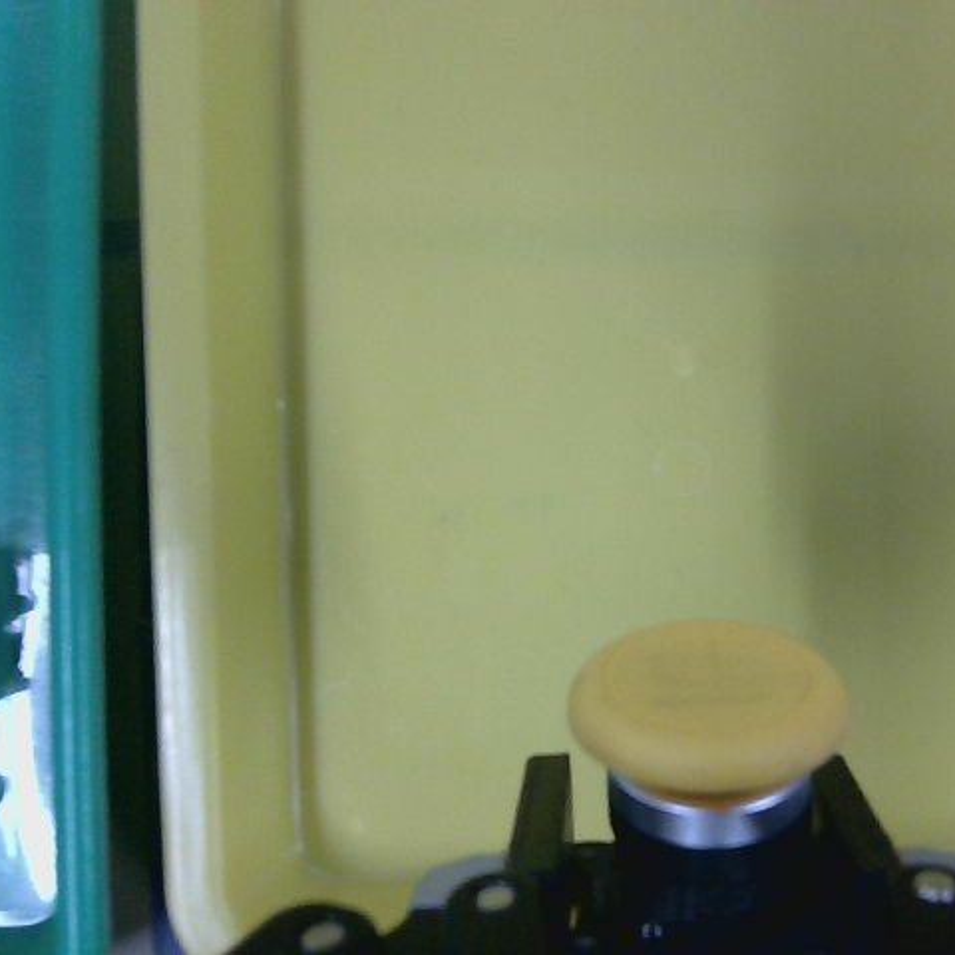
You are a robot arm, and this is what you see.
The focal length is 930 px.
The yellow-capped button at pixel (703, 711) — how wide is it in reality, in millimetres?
41
